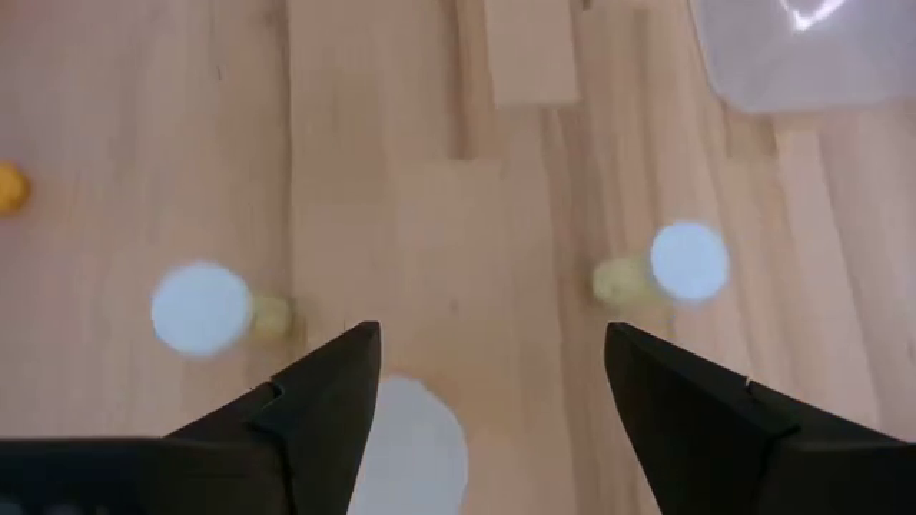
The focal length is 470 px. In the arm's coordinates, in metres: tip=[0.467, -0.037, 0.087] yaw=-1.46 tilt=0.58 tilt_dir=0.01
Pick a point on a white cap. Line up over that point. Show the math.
White cap: at (202, 298)
Where the gripper would land: (465, 350)
Gap right in the picture ≈ -0.082 m
Gap up in the picture ≈ 0.012 m
Picture right, in the arm's axes = (cos(yaw), sin(yaw)) = (cos(-1.46), sin(-1.46)) = (0.111, -0.994)
Picture up, in the arm's axes = (-sin(yaw), cos(yaw)) = (0.994, 0.111)
Move = gap right · picture right + gap up · picture up = -0.082 · (0.111, -0.994) + 0.012 · (0.994, 0.111) = (0.003, 0.083) m
New position = tip + move = (0.467, -0.037) + (0.003, 0.083) = (0.470, 0.046) m
Distance to move = √(0.003² + 0.083²) = 0.083 m
Already lined up (within 0.02 m)? 0.083 ≥ 0.02, so no
